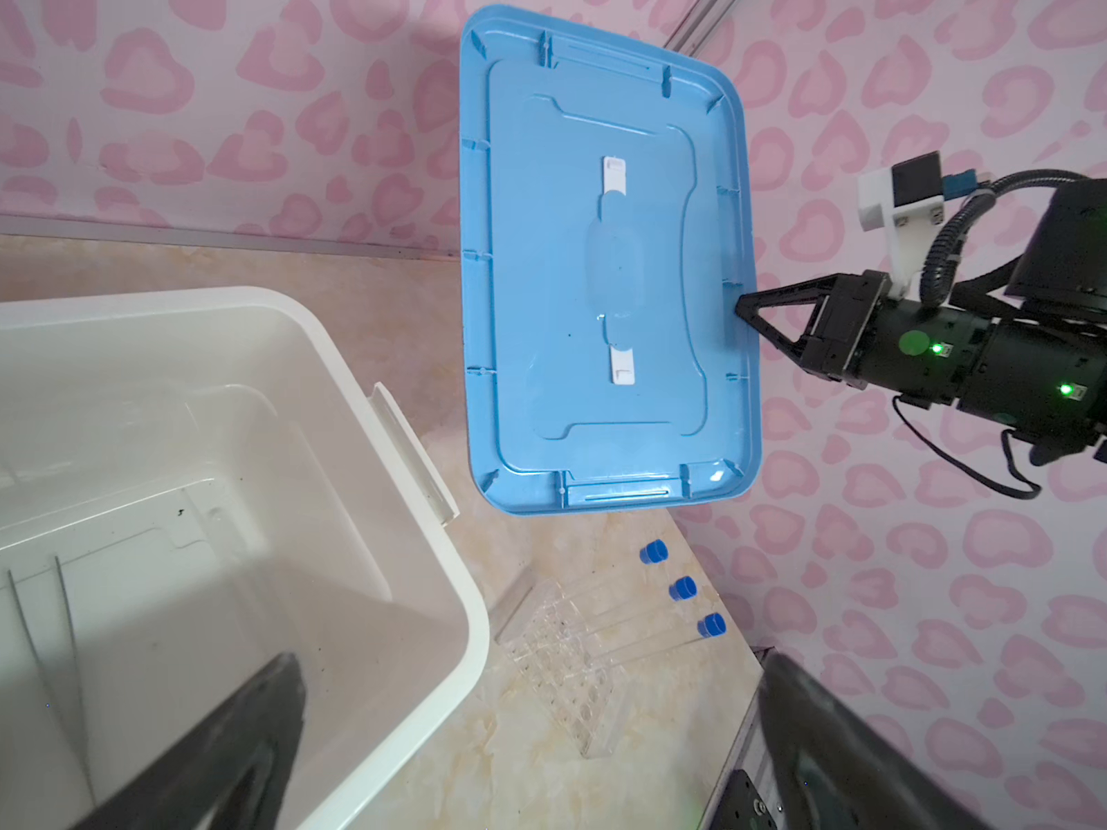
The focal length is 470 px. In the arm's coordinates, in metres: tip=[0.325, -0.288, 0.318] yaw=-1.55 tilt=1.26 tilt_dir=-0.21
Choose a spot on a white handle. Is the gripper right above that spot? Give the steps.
White handle: pixel (422, 468)
Where the gripper would land: (226, 799)
Error right in the picture ≈ 0.026 m
Error up in the picture ≈ 0.141 m
Picture right, in the arm's axes = (cos(yaw), sin(yaw)) = (cos(-1.55), sin(-1.55)) = (0.021, -1.000)
Picture up, in the arm's axes = (-sin(yaw), cos(yaw)) = (1.000, 0.021)
Move = error right × picture right + error up × picture up = 0.026 × (0.021, -1.000) + 0.141 × (1.000, 0.021) = (0.142, -0.023) m
Goal = tip + move = (0.325, -0.288) + (0.142, -0.023) = (0.467, -0.311) m
Length of the move = √(0.142² + (-0.023)²) = 0.144 m
Lined up (within 0.02 m)? 0.144 ≥ 0.02, so no
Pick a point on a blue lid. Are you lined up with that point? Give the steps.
Blue lid: pixel (607, 211)
Where the gripper would land: (226, 799)
Error right in the picture ≈ 0.094 m
Error up in the picture ≈ 0.322 m
Picture right, in the arm's axes = (cos(yaw), sin(yaw)) = (cos(-1.55), sin(-1.55)) = (0.021, -1.000)
Picture up, in the arm's axes = (-sin(yaw), cos(yaw)) = (1.000, 0.021)
Move = error right × picture right + error up × picture up = 0.094 × (0.021, -1.000) + 0.322 × (1.000, 0.021) = (0.324, -0.087) m
Goal = tip + move = (0.325, -0.288) + (0.324, -0.087) = (0.649, -0.375) m
Length of the move = √(0.324² + (-0.087)²) = 0.335 m
Lined up (within 0.02 m)? 0.335 ≥ 0.02, so no
